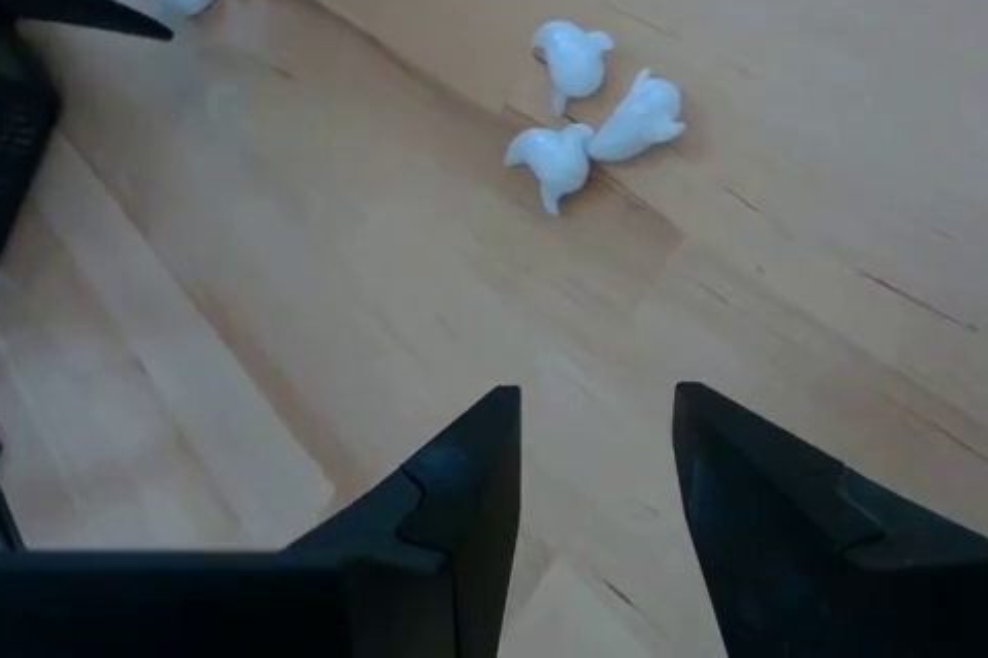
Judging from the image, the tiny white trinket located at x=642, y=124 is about 2.3 cm long.
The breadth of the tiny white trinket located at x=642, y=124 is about 1.5 cm.
